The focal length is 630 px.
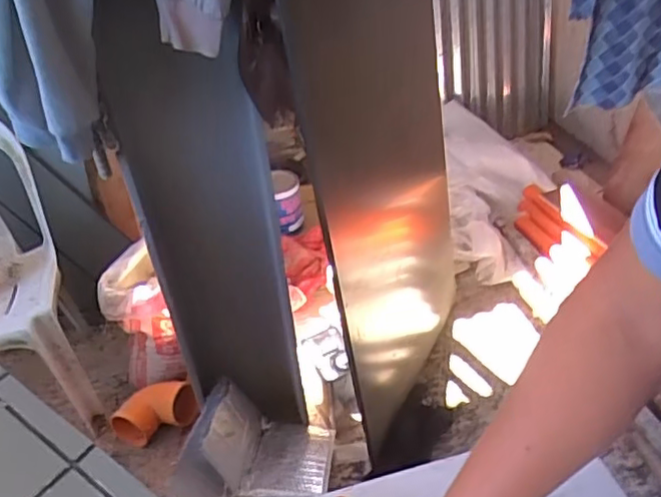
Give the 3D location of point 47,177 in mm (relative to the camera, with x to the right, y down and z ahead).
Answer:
(-750, -187, 1668)

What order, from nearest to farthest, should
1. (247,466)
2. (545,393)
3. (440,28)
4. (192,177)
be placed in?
(545,393) → (192,177) → (247,466) → (440,28)

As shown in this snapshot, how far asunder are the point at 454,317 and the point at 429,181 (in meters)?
0.623

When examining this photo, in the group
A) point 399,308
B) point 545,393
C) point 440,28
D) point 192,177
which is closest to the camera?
point 545,393

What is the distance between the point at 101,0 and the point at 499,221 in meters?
1.590

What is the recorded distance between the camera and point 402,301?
2009mm

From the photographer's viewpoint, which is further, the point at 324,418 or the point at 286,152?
the point at 286,152

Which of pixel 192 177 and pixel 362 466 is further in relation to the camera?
pixel 362 466

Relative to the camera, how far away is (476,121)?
7.968 ft

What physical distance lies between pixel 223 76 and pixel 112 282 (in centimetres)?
84.9

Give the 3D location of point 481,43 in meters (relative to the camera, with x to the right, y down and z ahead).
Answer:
(0.562, -0.763, 2.347)

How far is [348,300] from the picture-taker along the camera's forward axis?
2.050 m

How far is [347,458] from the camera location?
158.8 cm

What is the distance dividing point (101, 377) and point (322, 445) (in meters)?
0.687

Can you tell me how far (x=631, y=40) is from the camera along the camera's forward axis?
3.461ft

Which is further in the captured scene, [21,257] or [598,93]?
[21,257]

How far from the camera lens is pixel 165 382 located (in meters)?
1.682

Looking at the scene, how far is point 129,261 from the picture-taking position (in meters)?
1.698

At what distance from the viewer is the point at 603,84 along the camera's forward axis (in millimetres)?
1102

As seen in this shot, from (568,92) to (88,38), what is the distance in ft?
7.232

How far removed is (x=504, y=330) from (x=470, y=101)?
970 mm

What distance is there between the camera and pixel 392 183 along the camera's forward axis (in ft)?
7.809

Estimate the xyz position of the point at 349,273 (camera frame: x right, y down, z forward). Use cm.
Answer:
(6.1, 8.1, 208.9)
